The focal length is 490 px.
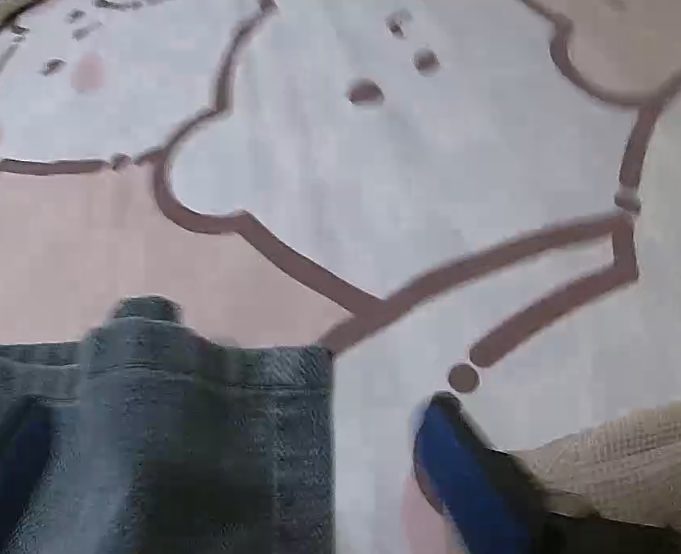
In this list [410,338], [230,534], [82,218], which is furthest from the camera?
[82,218]

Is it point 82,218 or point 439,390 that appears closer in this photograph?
point 439,390

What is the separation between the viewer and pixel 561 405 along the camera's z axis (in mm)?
171

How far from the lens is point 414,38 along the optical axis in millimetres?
277

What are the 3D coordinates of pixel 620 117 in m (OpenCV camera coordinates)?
(0.156, -0.082, 0.227)

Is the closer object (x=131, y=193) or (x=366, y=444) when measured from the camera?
(x=366, y=444)

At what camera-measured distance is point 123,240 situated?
0.240 m

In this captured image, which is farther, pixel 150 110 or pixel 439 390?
pixel 150 110

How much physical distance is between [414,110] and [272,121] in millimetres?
78

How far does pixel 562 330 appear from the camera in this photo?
0.185 metres

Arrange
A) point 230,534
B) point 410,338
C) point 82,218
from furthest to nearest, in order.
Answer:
point 82,218, point 410,338, point 230,534

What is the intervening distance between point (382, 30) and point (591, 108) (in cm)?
13.7

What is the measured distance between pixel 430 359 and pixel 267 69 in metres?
0.202

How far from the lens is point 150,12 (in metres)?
0.353

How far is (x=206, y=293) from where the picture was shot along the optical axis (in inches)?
8.59

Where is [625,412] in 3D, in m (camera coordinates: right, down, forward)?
(0.113, 0.051, 0.164)

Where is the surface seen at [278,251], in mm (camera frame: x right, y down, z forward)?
(-28, -11, 223)

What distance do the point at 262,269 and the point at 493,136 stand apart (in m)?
0.132

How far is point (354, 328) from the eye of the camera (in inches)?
7.89

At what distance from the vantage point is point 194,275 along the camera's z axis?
0.223 meters

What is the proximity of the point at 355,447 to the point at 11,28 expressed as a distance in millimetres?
558

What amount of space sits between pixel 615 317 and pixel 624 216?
5.0cm

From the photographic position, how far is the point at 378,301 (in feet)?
0.671
